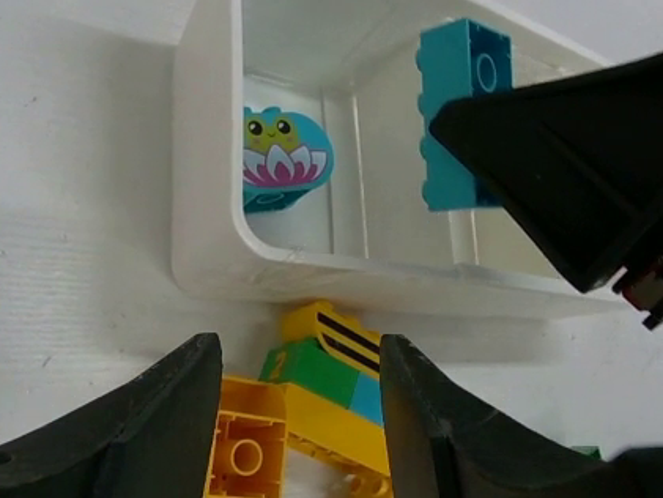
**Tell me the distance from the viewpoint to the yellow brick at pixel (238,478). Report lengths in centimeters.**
22.6 cm

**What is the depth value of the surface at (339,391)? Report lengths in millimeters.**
269 mm

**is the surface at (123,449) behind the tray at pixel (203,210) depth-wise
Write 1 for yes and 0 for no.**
0

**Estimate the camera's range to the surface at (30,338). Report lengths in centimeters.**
23.4 cm

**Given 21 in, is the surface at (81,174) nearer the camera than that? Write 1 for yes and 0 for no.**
1

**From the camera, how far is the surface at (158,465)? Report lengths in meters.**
0.092 m

